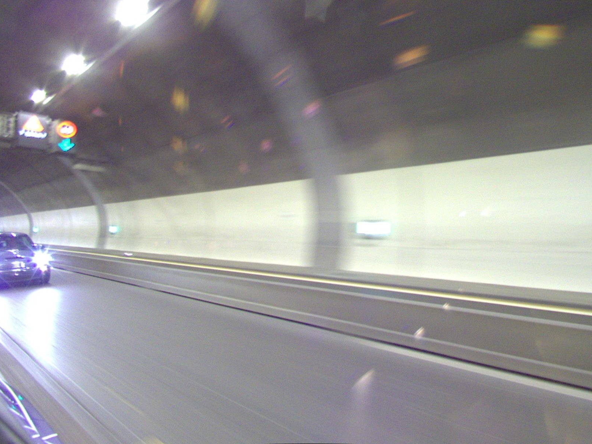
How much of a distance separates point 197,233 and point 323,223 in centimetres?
776

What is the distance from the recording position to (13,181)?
34.9m

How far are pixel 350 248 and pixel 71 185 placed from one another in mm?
24065

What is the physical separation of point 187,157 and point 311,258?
7.59 meters

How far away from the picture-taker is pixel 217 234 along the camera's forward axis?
1666cm

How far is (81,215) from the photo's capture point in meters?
28.9

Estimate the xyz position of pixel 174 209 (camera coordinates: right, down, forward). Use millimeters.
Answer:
(-6188, -617, 19167)

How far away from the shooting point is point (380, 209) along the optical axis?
1081 cm

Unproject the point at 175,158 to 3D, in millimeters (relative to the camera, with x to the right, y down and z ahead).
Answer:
(-5453, -2774, 16973)

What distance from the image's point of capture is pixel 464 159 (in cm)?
889

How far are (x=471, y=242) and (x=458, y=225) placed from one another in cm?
53

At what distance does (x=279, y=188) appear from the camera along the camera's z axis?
13569 millimetres

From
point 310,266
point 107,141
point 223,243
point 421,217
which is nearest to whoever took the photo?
point 421,217

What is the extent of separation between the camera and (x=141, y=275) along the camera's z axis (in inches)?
376

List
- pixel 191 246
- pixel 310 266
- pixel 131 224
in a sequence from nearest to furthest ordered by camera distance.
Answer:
pixel 310 266 → pixel 191 246 → pixel 131 224

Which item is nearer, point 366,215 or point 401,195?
point 401,195

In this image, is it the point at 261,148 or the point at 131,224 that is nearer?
the point at 261,148

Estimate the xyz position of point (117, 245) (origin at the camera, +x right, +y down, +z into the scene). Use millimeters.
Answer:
(-11289, 1455, 24012)

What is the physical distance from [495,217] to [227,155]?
9.90 meters

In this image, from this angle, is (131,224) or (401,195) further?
(131,224)

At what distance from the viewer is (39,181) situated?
30.6 meters

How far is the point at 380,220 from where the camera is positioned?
10.8m

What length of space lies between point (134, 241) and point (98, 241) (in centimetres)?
574
